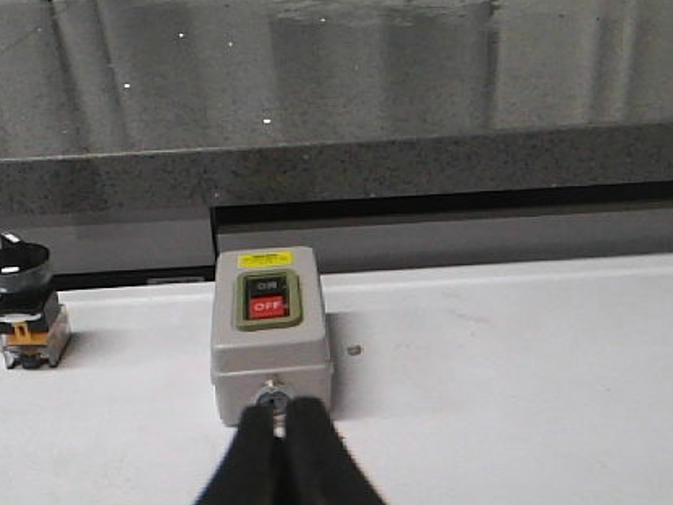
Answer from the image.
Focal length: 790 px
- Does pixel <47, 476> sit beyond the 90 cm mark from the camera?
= no
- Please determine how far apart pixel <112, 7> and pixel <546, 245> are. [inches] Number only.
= 25
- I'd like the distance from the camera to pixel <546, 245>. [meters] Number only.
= 0.54
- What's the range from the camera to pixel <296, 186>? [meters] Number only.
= 0.49
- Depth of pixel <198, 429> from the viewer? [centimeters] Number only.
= 39
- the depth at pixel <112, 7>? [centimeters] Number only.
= 94
